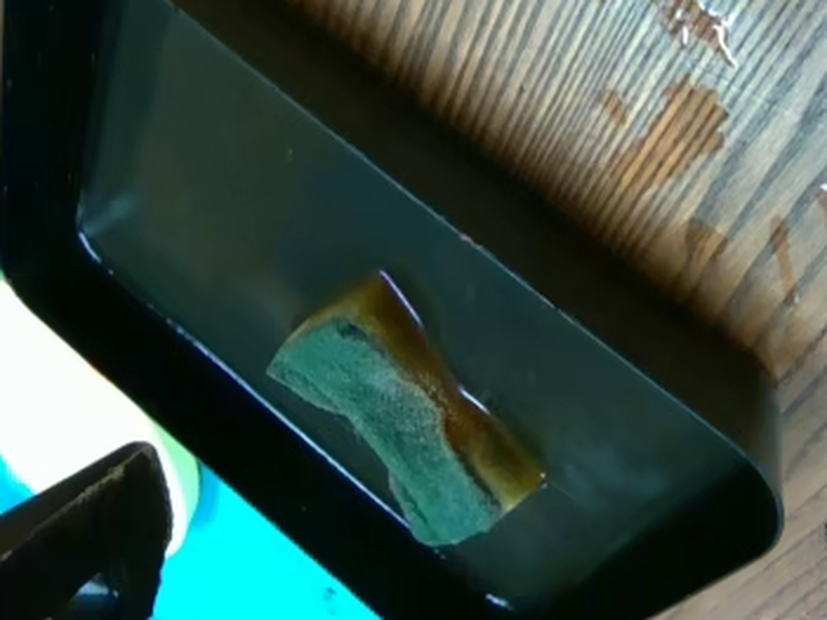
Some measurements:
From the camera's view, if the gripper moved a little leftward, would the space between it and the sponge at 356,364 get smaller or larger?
smaller
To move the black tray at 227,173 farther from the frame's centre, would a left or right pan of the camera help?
right
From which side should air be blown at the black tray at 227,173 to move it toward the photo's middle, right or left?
left
